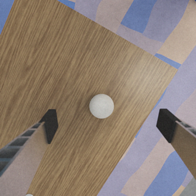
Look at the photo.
what depth is the ball at 101,106 at

0.196 m.

what depth is the point at 82,181 at

0.262 m.

what depth is the point at 51,85 at

0.239 m.

what depth is the point at 14,54 at

0.235 m.

what depth is the point at 0,84 at

0.245 m.

what depth is the point at 101,55 at

0.227 m.

The point at 151,3 is how far from the ball at 101,106?

0.195 m.

